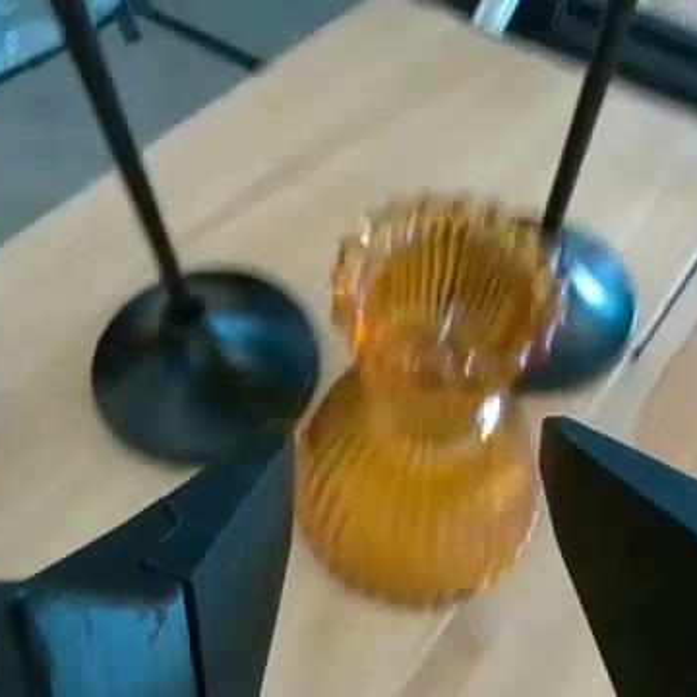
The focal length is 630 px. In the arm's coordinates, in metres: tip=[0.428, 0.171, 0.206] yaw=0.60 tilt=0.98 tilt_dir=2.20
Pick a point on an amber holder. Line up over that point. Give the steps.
Amber holder: pixel (423, 436)
Spot straight below the gripper: (422, 533)
Offset right in the picture ≈ 0.000 m
Offset up in the picture ≈ 0.012 m
Picture right, in the arm's axes = (cos(yaw), sin(yaw)) = (cos(0.60), sin(0.60)) = (0.825, 0.565)
Picture up, in the arm's axes = (-sin(yaw), cos(yaw)) = (-0.565, 0.825)
Move = offset right * picture right + offset up * picture up = 0.000 * (0.825, 0.565) + 0.012 * (-0.565, 0.825) = (-0.007, 0.010) m
Goal = tip + move = (0.428, 0.171) + (-0.007, 0.010) = (0.421, 0.181) m
Distance to move = sqrt((-0.007)^2 + 0.010^2) = 0.012 m
Lined up already (within 0.02 m)? 0.012 < 0.02, so yes
